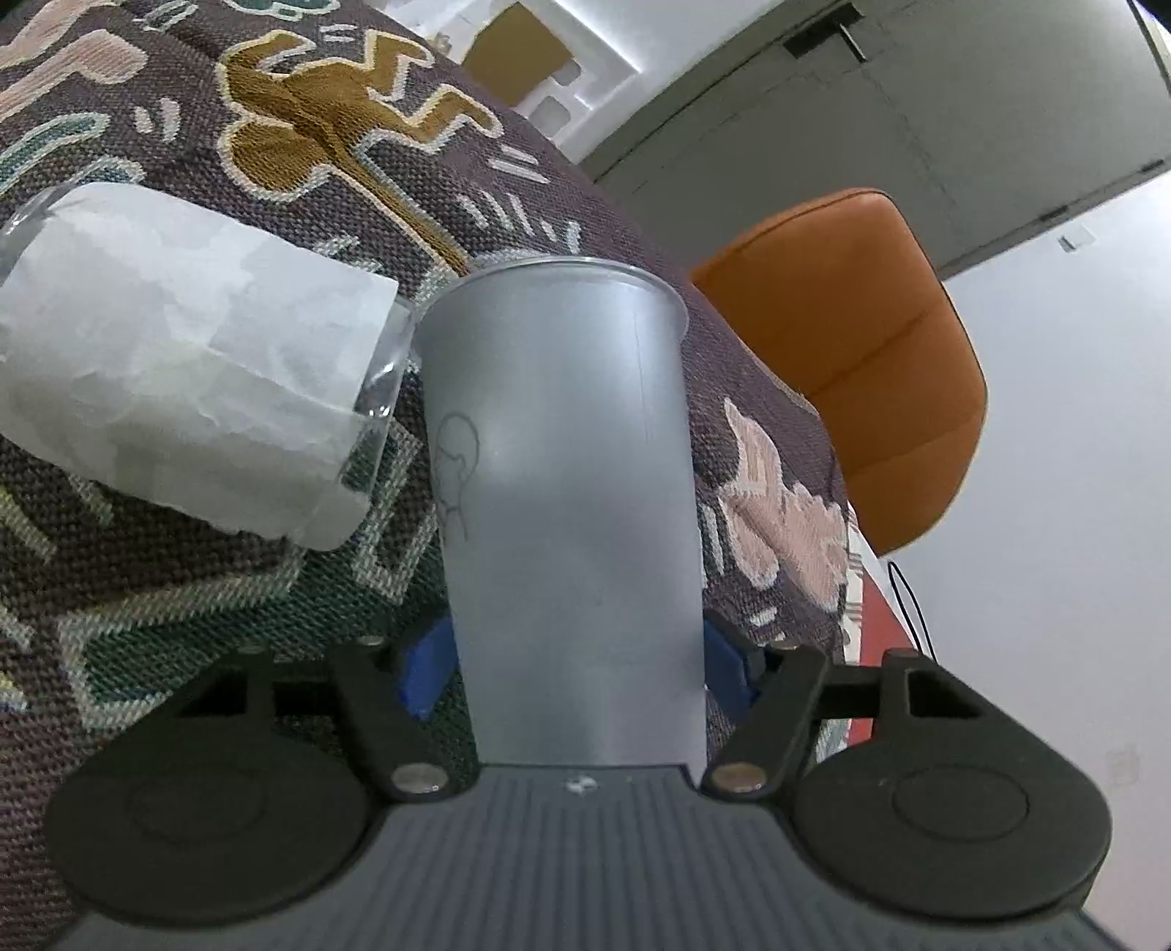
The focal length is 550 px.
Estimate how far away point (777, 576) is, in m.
0.279
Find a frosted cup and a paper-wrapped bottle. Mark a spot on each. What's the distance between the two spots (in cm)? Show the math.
Frosted cup: pixel (555, 401), depth ≈ 11.4 cm
Paper-wrapped bottle: pixel (189, 361), depth ≈ 7.4 cm
Difference in the image plane ≈ 6.2 cm
Depth difference = 11.4 - 7.4 = 4.0 cm
Total distance = √(difference in the image plane² + depth difference²) = √(6.2² + 4.0²) = 7.4 cm
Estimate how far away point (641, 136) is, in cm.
122.0
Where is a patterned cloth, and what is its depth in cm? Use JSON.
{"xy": [307, 120], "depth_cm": 16.5}
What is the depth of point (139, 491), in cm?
8.5
